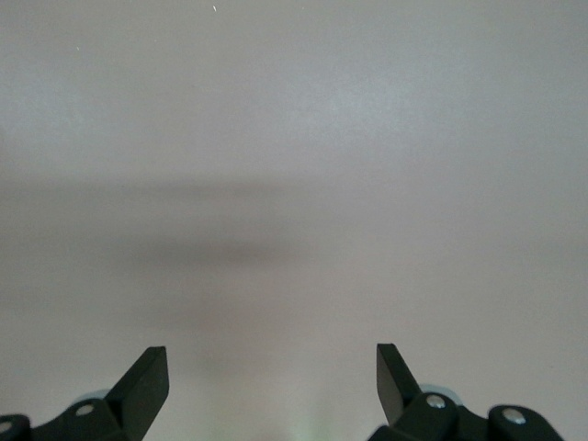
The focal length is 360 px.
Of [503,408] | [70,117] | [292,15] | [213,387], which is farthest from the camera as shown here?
[213,387]

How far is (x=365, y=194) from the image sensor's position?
53.1 cm

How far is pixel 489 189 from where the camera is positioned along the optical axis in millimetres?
527

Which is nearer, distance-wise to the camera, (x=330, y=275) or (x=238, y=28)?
(x=238, y=28)

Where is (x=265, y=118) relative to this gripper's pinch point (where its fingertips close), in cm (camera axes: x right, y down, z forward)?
(-3.4, -20.8, 34.3)

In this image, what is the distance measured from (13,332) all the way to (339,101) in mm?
650

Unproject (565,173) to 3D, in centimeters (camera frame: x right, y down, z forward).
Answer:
(39.7, -7.2, 52.0)

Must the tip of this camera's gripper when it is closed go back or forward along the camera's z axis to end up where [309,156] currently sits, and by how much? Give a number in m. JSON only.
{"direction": "forward", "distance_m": 0.355}

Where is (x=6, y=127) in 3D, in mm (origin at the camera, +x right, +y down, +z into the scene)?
(-423, -138, 514)

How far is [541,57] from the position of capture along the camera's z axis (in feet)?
1.59

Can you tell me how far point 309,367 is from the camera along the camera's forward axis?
0.60 metres

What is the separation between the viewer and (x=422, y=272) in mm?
559

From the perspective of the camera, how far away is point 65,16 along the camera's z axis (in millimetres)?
480

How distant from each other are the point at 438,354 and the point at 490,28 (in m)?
0.50

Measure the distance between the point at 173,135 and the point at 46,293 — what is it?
1.114 ft

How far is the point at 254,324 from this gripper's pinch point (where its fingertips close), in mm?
438

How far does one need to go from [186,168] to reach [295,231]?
0.618 feet

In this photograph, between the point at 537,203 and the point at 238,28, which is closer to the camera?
the point at 238,28

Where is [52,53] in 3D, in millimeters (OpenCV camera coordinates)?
(-339, -234, 490)

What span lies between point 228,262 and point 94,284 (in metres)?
0.22

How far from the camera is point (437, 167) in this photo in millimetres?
521

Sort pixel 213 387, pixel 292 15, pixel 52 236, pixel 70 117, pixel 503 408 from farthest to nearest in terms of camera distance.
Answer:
1. pixel 213 387
2. pixel 52 236
3. pixel 70 117
4. pixel 292 15
5. pixel 503 408

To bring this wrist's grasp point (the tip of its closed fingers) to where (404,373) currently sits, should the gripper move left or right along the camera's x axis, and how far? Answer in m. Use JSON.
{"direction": "right", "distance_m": 0.048}

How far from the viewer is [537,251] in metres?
0.55

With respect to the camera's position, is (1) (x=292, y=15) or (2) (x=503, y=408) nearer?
(2) (x=503, y=408)

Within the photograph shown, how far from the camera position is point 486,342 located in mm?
586

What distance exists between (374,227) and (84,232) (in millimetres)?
449
